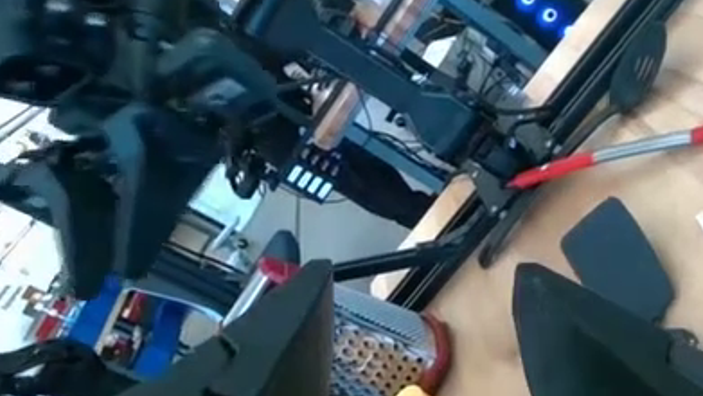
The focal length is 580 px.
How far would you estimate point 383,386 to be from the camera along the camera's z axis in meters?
0.701

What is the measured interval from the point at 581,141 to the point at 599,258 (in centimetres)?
20.1

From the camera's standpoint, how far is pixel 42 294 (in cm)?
483.9

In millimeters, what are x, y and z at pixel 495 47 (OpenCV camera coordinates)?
(573, -596, 2283)

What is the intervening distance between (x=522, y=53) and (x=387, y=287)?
5.162 ft

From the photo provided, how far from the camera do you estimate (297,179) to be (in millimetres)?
2223

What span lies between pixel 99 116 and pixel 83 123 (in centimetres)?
1.2

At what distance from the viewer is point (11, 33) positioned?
0.273m

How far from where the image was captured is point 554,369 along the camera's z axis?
88 millimetres

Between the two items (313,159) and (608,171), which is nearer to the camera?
(608,171)

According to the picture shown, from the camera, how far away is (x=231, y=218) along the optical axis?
5.093 metres

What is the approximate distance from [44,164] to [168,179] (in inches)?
2.87

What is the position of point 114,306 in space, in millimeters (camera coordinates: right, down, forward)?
(-1700, 781, 4265)

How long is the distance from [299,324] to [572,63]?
805 mm

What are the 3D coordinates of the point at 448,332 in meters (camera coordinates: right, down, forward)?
(0.125, 0.171, 0.745)

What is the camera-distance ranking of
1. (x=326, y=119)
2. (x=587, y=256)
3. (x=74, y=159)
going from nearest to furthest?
(x=74, y=159), (x=587, y=256), (x=326, y=119)

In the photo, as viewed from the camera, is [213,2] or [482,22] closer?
[213,2]

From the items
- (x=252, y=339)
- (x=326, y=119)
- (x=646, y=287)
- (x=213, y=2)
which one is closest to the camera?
(x=252, y=339)

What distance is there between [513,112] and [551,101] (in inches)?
2.38

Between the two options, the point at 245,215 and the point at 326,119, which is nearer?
the point at 326,119

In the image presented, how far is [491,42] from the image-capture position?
7.436 ft

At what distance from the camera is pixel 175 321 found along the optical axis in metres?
4.527

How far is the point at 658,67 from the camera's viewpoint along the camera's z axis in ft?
2.012
